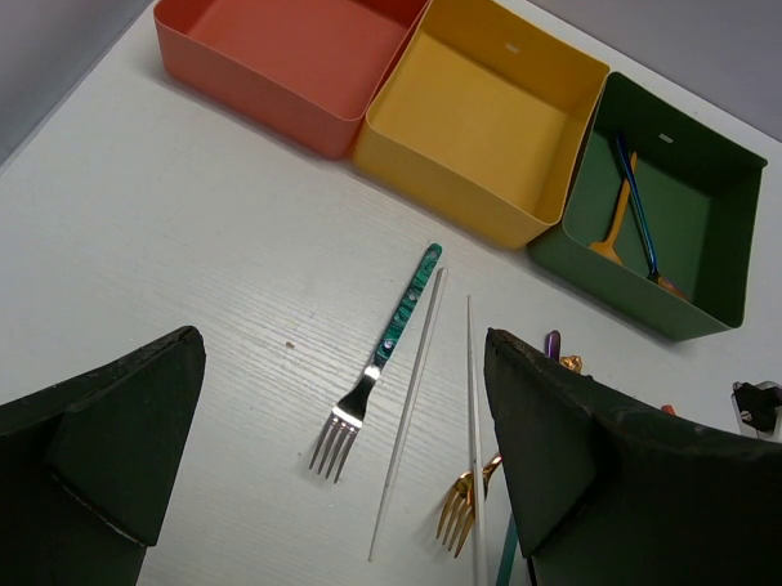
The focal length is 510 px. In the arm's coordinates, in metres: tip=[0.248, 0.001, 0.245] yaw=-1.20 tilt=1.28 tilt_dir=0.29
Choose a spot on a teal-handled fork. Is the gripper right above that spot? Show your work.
Teal-handled fork: pixel (345, 421)
Spot straight below the gripper: (262, 424)
Error right in the picture ≈ 0.060 m
Error up in the picture ≈ 0.003 m
Picture right, in the arm's axes = (cos(yaw), sin(yaw)) = (cos(-1.20), sin(-1.20)) = (0.362, -0.932)
Picture up, in the arm's axes = (-sin(yaw), cos(yaw)) = (0.932, 0.362)
Move = error right * picture right + error up * picture up = 0.060 * (0.362, -0.932) + 0.003 * (0.932, 0.362) = (0.025, -0.055) m
New position = tip + move = (0.248, 0.001) + (0.025, -0.055) = (0.273, -0.054) m
Length of the move = sqrt(0.025^2 + (-0.055)^2) = 0.060 m
Lined up (within 0.02 m)? 0.060 >= 0.02, so no
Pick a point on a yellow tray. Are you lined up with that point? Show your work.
Yellow tray: pixel (474, 129)
Spot straight below the gripper: (262, 424)
Error right in the picture ≈ 0.183 m
Error up in the picture ≈ 0.288 m
Picture right, in the arm's axes = (cos(yaw), sin(yaw)) = (cos(-1.20), sin(-1.20)) = (0.362, -0.932)
Picture up, in the arm's axes = (-sin(yaw), cos(yaw)) = (0.932, 0.362)
Move = error right * picture right + error up * picture up = 0.183 * (0.362, -0.932) + 0.288 * (0.932, 0.362) = (0.335, -0.066) m
New position = tip + move = (0.248, 0.001) + (0.335, -0.066) = (0.583, -0.065) m
Length of the move = sqrt(0.335^2 + (-0.066)^2) = 0.341 m
Lined up (within 0.02 m)? 0.341 >= 0.02, so no
